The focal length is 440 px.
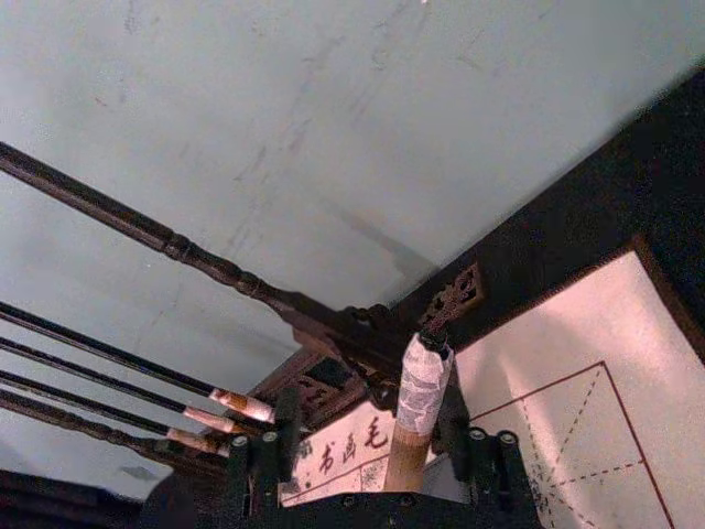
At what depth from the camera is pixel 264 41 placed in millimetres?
264

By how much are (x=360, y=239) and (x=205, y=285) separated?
16.7cm

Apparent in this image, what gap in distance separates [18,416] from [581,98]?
0.83 metres

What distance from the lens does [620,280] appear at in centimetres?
23.3

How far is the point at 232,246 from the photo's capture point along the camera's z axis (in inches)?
15.31

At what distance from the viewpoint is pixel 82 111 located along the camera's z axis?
301 millimetres

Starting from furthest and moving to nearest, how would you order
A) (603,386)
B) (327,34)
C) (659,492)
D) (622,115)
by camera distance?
(622,115), (327,34), (603,386), (659,492)

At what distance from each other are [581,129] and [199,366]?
474mm

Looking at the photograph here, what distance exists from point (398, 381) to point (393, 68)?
7.73 inches

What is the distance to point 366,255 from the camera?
1.280 feet

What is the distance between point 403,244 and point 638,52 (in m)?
0.21

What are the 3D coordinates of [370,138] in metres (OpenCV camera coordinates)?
(0.015, -0.090, 0.308)

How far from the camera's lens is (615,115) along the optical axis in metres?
0.29

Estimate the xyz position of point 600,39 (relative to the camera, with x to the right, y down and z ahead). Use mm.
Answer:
(150, -135, 256)

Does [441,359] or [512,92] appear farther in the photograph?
[512,92]

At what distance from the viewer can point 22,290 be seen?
0.45m

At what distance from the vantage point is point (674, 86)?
272 mm

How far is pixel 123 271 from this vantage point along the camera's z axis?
42.0cm

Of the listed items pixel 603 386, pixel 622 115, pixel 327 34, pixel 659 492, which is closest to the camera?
pixel 659 492

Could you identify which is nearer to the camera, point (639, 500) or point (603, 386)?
point (639, 500)

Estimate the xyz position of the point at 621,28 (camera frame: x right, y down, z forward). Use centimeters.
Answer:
(15.9, -13.9, 25.1)

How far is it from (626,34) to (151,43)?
287mm

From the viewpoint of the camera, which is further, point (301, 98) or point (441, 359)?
point (301, 98)
